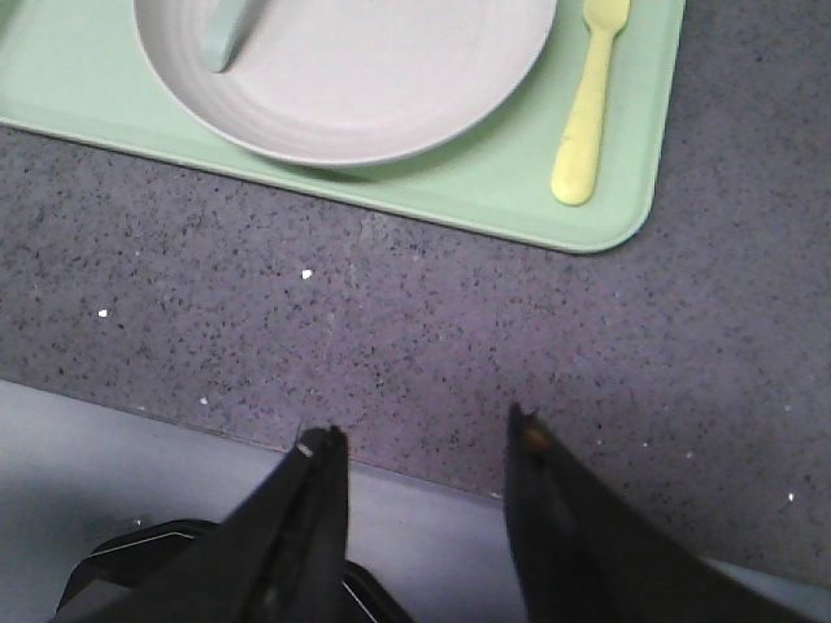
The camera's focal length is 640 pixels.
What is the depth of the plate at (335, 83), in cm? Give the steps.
True size ≈ 17.7 cm
Opposite edges: (164, 83), (518, 83)
Size in pixels = 518 - 164 = 354 px
Distance from the camera = focal length × true size / size in pixels = 640 × 17.7 / 354 = 32.0 cm
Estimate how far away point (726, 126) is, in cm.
34.1
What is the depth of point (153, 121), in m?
0.347
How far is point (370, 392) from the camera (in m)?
0.307
